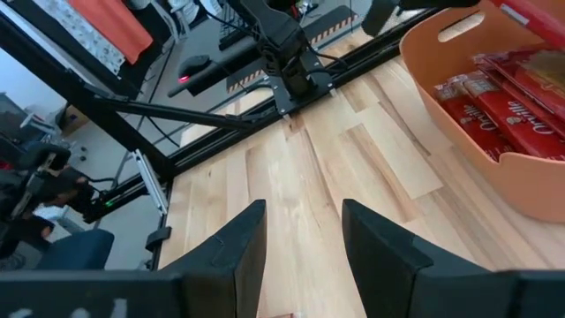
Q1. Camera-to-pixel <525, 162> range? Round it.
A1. Maybe 21 cm.

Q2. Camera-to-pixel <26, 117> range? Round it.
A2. Maybe 317 cm.

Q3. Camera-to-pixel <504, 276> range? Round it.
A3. Maybe 4 cm.

